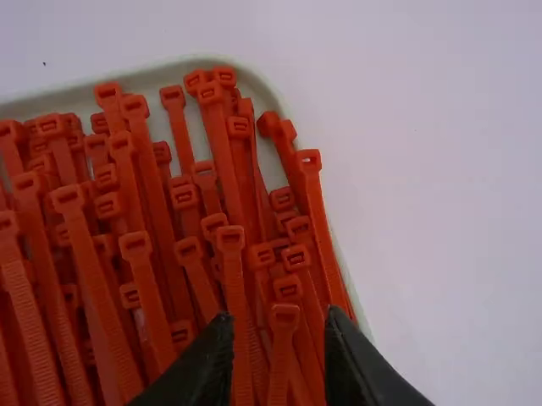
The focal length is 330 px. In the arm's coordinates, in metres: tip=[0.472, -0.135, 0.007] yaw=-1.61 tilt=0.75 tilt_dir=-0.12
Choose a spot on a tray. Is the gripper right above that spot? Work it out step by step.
Tray: at (74, 97)
Spot straight below the gripper: (277, 324)
Gap right in the picture: about -0.080 m
Gap up in the picture: about 0.083 m
Picture right, in the arm's axes = (cos(yaw), sin(yaw)) = (cos(-1.61), sin(-1.61)) = (-0.039, -0.999)
Picture up, in the arm's axes = (-sin(yaw), cos(yaw)) = (0.999, -0.039)
Move = gap right * picture right + gap up * picture up = -0.080 * (-0.039, -0.999) + 0.083 * (0.999, -0.039) = (0.086, 0.077) m
Target = tip + move = (0.472, -0.135) + (0.086, 0.077) = (0.558, -0.058) m
Length of the move = sqrt(0.086^2 + 0.077^2) = 0.115 m
Lined up (within 0.02 m)? 0.115 >= 0.02, so no
